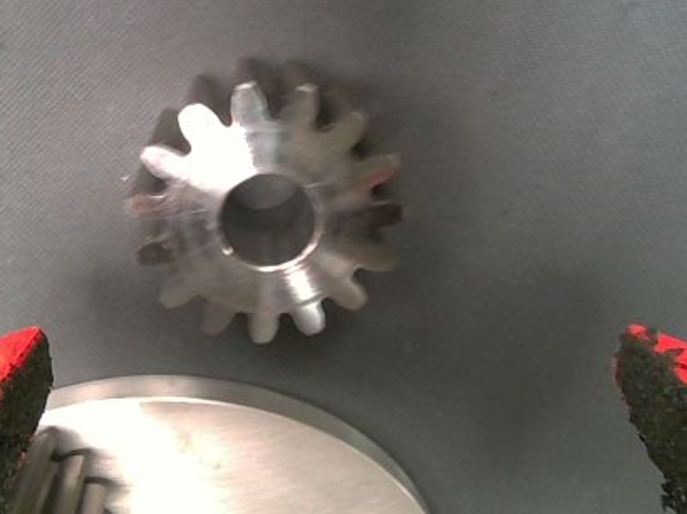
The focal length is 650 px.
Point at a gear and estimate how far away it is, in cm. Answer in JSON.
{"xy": [267, 216], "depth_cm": 10.6}
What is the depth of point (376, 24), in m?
0.106
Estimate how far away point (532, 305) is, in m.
0.127
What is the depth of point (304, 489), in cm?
13.4
